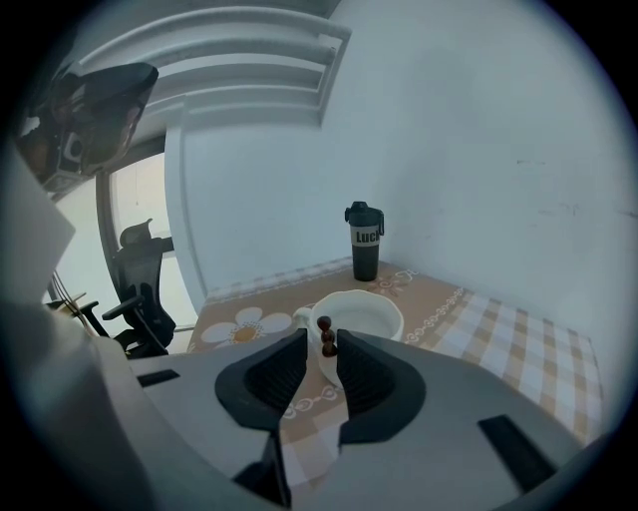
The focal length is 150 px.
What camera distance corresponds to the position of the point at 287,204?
965mm

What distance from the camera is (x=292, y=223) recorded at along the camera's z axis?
100.6cm

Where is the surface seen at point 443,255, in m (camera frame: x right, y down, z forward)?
(0.356, 0.005, 0.364)

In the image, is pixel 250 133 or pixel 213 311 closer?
pixel 213 311

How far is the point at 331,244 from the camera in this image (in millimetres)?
1050

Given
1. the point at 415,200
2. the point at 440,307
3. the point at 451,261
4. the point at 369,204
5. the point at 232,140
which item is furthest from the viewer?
the point at 232,140

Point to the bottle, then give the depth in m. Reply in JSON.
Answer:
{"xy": [364, 243], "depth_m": 0.363}

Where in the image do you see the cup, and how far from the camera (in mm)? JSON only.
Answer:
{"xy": [358, 318], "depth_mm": 174}

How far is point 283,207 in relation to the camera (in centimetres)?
96.2

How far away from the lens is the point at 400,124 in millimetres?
386

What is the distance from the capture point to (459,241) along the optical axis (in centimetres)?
31.4

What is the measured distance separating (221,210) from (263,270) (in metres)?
0.489

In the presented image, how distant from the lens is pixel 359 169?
2.104 ft

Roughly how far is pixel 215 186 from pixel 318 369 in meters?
1.059

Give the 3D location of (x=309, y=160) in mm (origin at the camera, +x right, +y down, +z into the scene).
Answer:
(-71, -650, 938)

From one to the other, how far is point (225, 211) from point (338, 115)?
888 millimetres

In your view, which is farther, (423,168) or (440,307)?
(423,168)

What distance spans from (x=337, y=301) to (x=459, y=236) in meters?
0.389

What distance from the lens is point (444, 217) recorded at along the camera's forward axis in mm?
344
